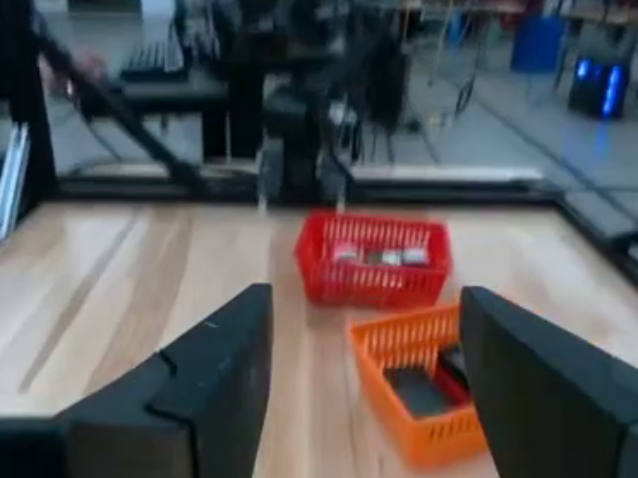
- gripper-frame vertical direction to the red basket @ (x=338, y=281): down
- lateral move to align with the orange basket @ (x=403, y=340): right 6 centimeters
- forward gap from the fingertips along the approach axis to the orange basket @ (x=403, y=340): 29 centimeters
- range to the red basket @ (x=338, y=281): 55 centimeters
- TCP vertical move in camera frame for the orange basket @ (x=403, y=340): down
